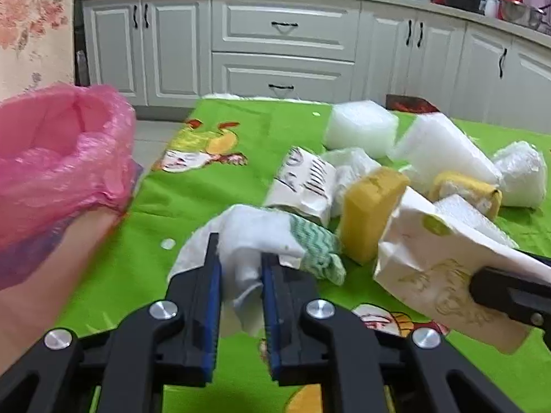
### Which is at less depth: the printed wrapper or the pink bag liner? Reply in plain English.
That's the pink bag liner.

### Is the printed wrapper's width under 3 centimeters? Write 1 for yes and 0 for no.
0

